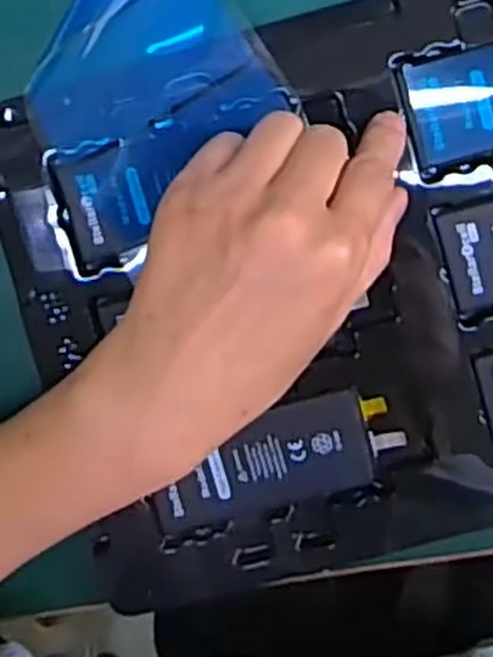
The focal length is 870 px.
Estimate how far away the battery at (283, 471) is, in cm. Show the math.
Opposite edges: (153, 501), (375, 443)
True size: about 9.9 cm
Apparent size = sqrt((375 - 153)^2 + (501 - 443)^2) = 229 px
Depth = focal length * true size / apparent size = 870 * 9.9 / 229 = 37.6 cm
